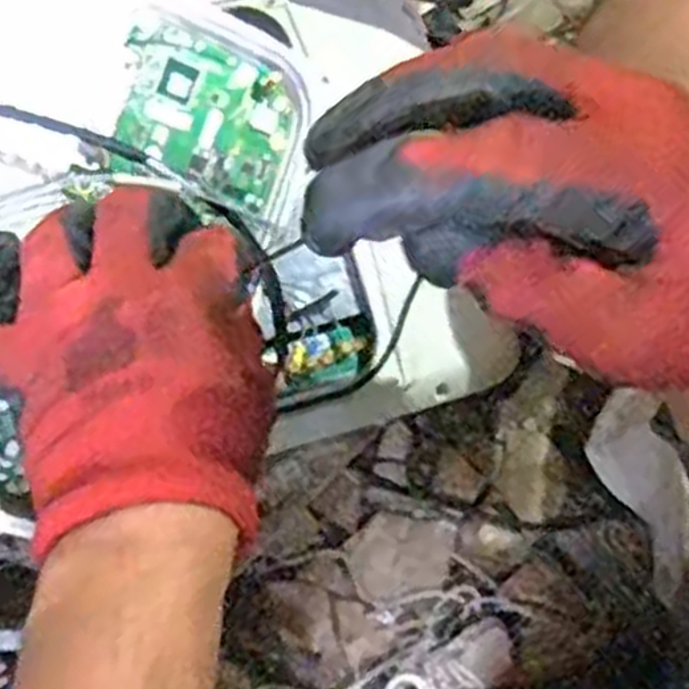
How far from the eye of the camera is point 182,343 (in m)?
0.35

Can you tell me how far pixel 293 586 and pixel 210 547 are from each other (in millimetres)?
502

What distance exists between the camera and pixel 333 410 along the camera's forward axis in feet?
1.56

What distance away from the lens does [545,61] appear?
0.894 ft

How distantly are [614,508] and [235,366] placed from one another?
552mm

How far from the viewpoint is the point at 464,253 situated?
0.28m

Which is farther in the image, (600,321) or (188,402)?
(188,402)

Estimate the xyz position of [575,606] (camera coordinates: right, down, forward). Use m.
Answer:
(0.180, 0.202, 0.820)

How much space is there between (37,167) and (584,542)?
22.25 inches

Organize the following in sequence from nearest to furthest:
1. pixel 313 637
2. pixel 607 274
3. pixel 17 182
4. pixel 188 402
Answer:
pixel 607 274
pixel 188 402
pixel 17 182
pixel 313 637

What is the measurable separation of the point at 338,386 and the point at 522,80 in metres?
0.23

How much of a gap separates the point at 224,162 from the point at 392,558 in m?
0.46

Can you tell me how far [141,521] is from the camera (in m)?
0.33

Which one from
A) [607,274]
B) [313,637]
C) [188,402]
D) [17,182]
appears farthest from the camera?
[313,637]

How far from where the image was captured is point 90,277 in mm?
362

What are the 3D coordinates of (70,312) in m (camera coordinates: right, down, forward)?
(-0.094, -0.011, 0.355)

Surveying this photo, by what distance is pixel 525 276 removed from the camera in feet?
0.92

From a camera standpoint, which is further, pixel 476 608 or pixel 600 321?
pixel 476 608

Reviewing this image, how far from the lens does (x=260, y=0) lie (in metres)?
0.49

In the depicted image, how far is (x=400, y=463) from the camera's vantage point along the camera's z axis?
847 mm

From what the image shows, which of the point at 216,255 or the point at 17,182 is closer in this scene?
the point at 216,255

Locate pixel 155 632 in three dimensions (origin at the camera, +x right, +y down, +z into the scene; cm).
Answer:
(-5.5, 8.3, 30.7)

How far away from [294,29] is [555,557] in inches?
19.99
